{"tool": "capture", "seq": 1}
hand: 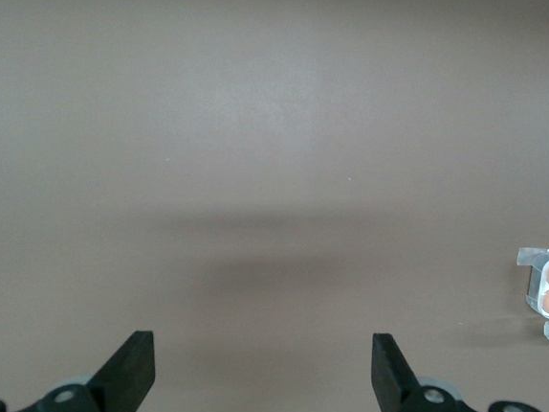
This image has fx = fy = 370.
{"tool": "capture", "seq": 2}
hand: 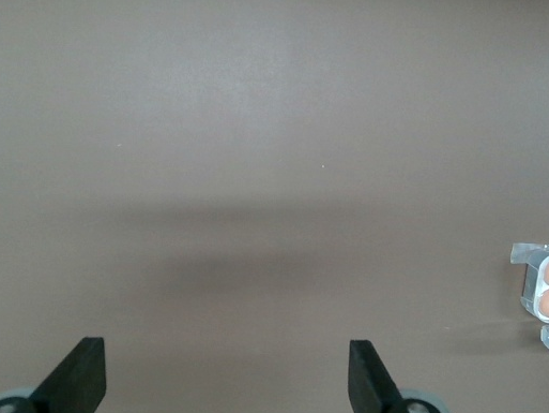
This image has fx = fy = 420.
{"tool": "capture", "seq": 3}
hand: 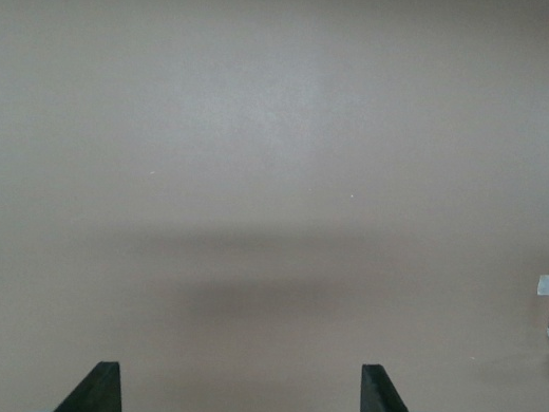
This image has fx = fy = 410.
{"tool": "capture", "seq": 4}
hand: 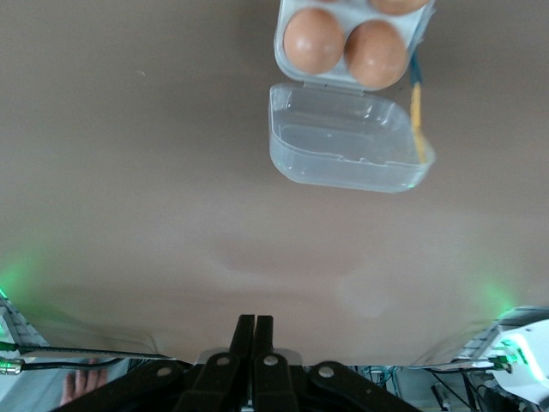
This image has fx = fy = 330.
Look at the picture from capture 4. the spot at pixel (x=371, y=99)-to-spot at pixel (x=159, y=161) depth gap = 8 centimeters
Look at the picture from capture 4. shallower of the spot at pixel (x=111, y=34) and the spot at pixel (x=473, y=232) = The spot at pixel (x=111, y=34)
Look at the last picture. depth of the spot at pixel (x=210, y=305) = 54 centimeters
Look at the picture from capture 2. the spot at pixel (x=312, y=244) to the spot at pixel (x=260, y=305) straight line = 11 centimeters
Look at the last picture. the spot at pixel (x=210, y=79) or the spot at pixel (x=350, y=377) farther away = The spot at pixel (x=210, y=79)
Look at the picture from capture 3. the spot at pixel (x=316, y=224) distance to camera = 57 centimeters
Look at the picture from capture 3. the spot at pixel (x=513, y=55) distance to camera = 56 centimeters
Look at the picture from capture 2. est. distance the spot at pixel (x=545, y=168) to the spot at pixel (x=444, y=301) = 24 centimeters
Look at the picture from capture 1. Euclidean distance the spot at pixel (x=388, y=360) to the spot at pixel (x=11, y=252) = 63 centimeters
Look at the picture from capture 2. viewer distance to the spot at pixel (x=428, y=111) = 57 centimeters
